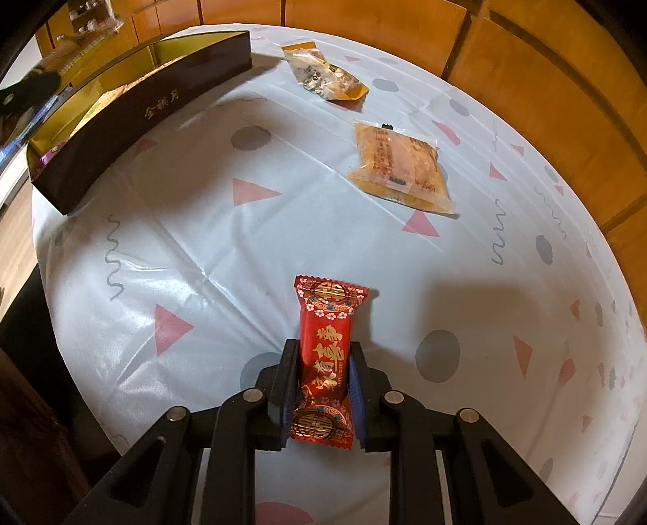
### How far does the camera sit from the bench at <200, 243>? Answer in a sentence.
The bench at <200, 243> lies at roughly 13.5 centimeters from the camera.

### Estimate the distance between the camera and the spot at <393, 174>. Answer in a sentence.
Along the camera's viewing axis, the spot at <393, 174> is 14.5 centimeters out.

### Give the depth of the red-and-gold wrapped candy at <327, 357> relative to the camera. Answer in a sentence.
In camera coordinates, the red-and-gold wrapped candy at <327, 357> has a depth of 10.2 centimeters.

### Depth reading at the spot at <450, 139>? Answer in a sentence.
Along the camera's viewing axis, the spot at <450, 139> is 20.8 centimeters out.

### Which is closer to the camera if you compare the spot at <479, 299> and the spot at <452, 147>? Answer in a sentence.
Of the spot at <479, 299> and the spot at <452, 147>, the lower depth value goes to the spot at <479, 299>.

